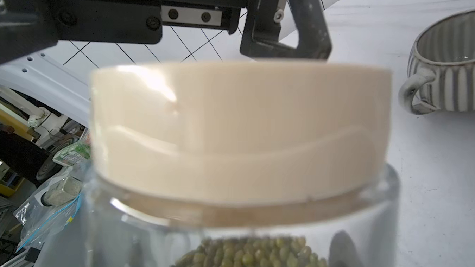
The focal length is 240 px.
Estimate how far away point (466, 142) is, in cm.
26.1
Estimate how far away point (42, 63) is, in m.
0.349
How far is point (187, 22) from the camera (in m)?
0.146
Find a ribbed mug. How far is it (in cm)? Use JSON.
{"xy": [470, 62], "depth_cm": 23.1}
